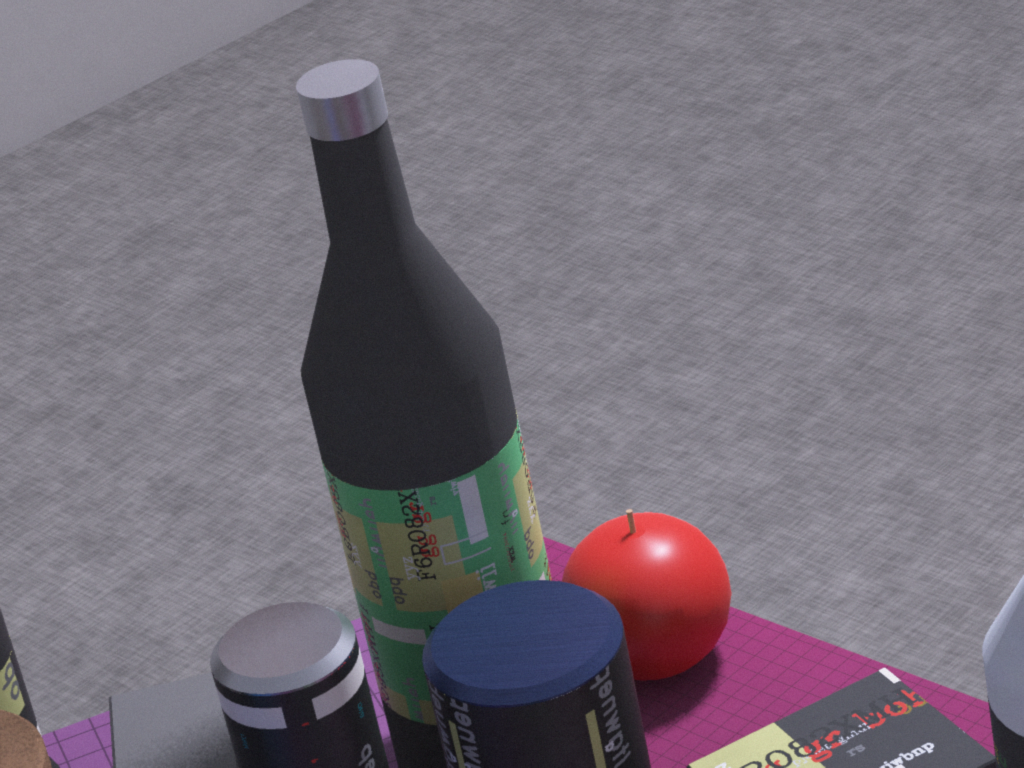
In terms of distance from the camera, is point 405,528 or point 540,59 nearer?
point 405,528

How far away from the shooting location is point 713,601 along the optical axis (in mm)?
1281

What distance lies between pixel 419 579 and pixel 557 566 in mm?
195

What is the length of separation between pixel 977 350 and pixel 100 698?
914 millimetres

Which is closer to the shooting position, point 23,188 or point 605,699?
point 605,699

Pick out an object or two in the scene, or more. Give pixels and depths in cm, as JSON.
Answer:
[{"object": "bottle", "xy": [406, 409], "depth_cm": 116.3}]

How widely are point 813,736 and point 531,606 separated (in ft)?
0.411

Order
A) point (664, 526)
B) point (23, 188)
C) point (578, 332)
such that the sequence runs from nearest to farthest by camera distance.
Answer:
point (664, 526) → point (578, 332) → point (23, 188)

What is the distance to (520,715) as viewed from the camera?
113.4 cm

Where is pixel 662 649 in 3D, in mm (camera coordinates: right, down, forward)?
(60, 106, 1275)

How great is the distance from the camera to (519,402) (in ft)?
10.478

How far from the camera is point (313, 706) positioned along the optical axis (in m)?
1.127

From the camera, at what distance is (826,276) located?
3.298 meters

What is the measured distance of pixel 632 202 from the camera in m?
3.510

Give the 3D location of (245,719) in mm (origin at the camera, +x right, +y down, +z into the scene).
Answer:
(-94, 119, 1133)

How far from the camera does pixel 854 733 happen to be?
121.0cm

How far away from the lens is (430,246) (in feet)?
3.845

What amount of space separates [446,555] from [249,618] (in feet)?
0.274
